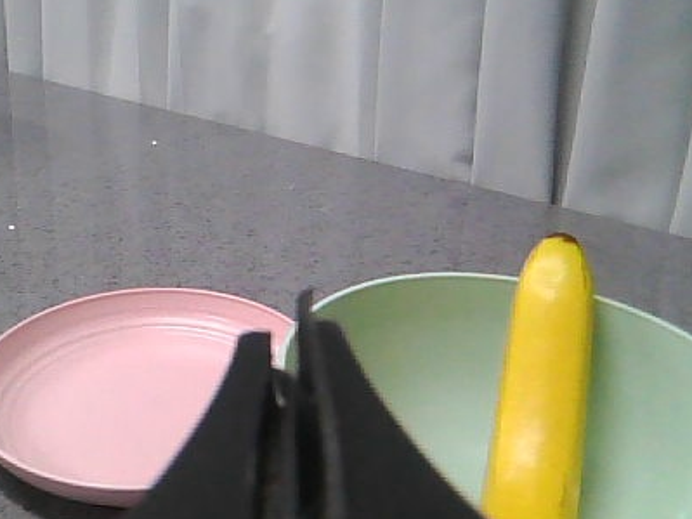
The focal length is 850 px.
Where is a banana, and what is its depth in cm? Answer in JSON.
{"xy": [533, 474], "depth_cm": 36.7}
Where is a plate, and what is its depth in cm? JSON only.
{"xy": [91, 394], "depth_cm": 49.8}
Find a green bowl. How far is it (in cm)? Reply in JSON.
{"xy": [687, 443], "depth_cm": 38.5}
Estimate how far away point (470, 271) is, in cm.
69.2
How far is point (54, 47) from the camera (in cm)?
126.6
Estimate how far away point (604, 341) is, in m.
0.425
